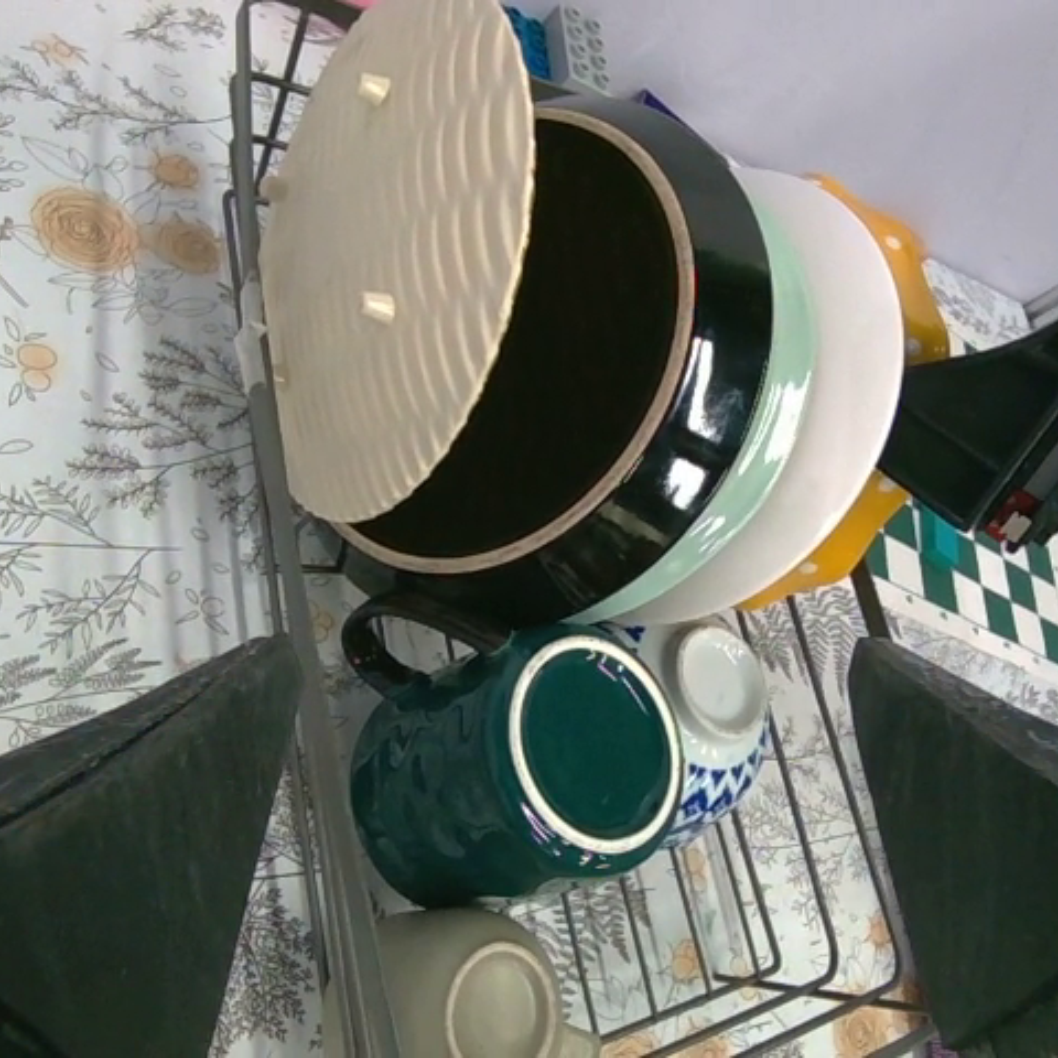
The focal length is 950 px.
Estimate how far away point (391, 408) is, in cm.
28.1
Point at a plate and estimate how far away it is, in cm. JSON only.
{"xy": [397, 230], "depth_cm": 27.6}
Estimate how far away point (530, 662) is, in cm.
29.3
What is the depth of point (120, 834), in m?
0.09
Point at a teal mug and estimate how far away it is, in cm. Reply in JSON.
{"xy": [519, 765], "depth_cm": 27.8}
